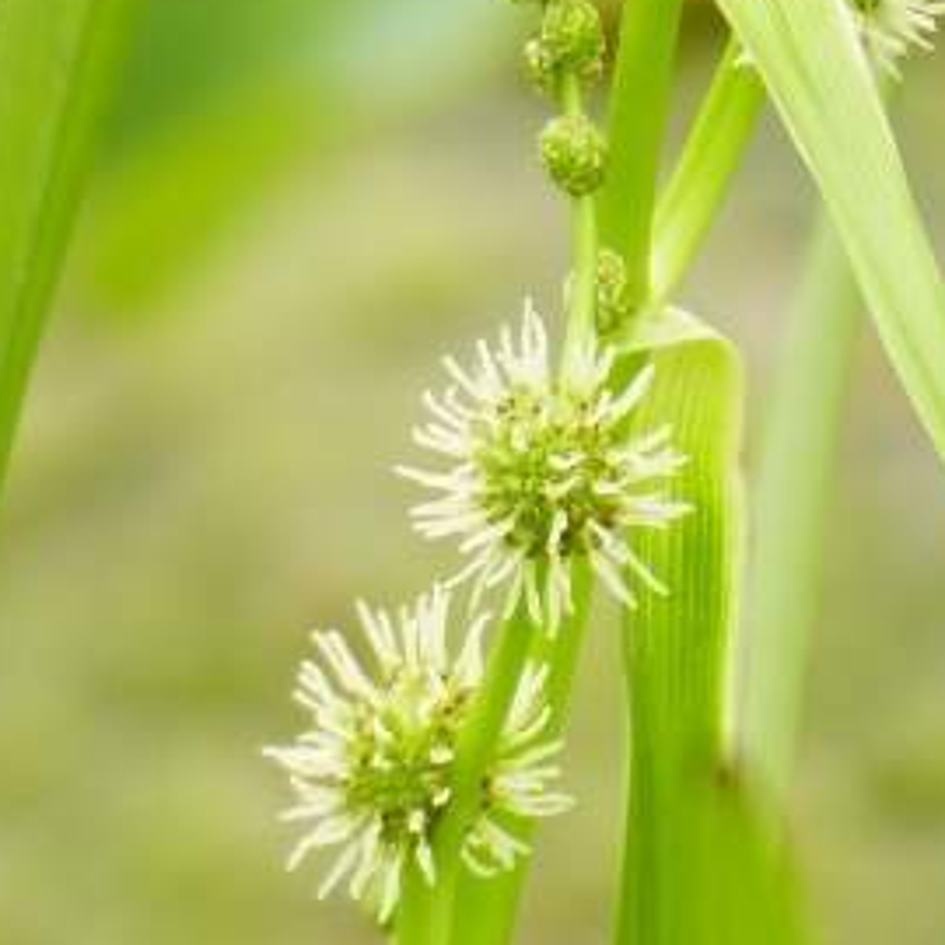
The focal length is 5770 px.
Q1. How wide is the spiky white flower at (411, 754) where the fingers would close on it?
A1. 2.1 centimeters

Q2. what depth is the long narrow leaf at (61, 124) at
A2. 38.7 centimeters

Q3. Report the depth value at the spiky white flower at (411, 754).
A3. 37.6 centimeters

